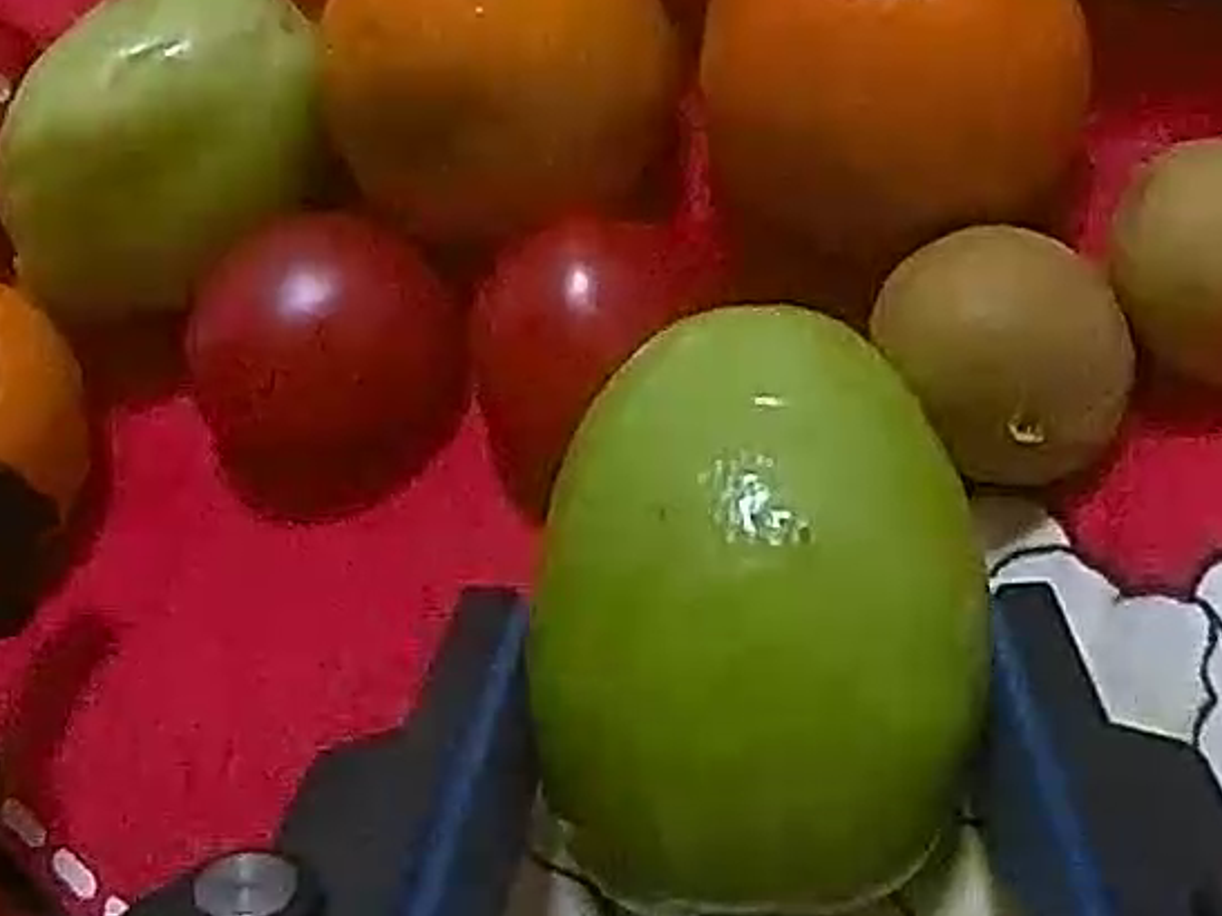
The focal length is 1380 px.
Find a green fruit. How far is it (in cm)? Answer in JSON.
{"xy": [756, 608], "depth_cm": 10.0}
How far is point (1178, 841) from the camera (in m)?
0.08
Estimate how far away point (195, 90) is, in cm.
14.6
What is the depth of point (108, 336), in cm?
16.2
